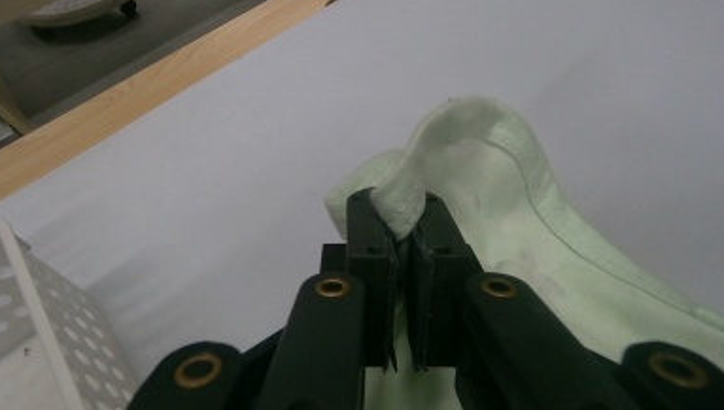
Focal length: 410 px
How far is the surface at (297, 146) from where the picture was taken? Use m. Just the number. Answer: 0.32
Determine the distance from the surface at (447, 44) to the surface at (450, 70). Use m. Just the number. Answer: 0.04
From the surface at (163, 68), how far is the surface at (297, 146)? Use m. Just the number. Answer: 0.21
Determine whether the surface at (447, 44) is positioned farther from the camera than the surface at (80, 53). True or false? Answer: False
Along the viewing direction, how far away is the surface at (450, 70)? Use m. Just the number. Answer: 0.35
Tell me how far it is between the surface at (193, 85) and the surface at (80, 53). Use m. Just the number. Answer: 1.46
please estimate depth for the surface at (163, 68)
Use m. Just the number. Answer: 0.42
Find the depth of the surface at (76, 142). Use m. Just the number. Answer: 0.37
